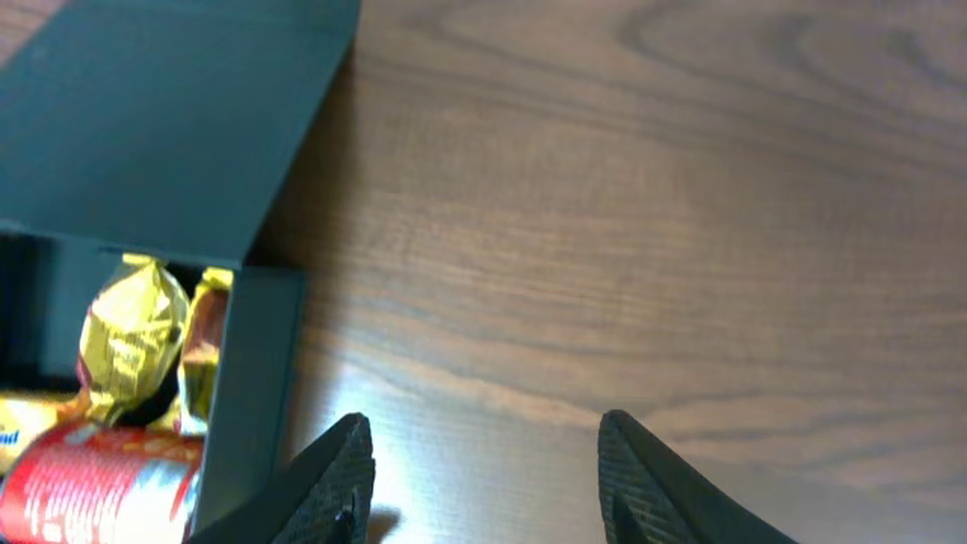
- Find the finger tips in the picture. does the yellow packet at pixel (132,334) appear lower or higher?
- The yellow packet at pixel (132,334) is higher in the picture.
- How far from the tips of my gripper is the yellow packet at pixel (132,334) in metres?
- Around 0.290 m, I'd say.
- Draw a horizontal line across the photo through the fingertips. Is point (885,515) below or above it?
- Point (885,515) appears below the fingertips in the photo.
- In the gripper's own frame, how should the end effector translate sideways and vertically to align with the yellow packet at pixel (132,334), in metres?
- You'd move 0.211 m to the left and 0.087 m down.
